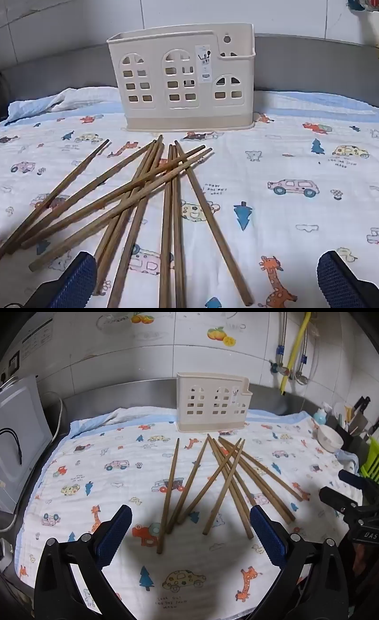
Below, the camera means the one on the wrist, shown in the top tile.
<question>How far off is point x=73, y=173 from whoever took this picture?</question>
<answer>About 32.1 centimetres.</answer>
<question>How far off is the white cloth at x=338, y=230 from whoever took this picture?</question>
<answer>About 21.9 centimetres.</answer>
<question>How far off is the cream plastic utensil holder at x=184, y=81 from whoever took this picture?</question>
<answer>About 34.9 centimetres.</answer>
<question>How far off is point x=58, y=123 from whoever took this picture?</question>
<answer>About 46.7 centimetres.</answer>
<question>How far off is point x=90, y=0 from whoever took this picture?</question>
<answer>About 43.8 centimetres.</answer>
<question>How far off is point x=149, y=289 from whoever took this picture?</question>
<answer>About 19.4 centimetres.</answer>
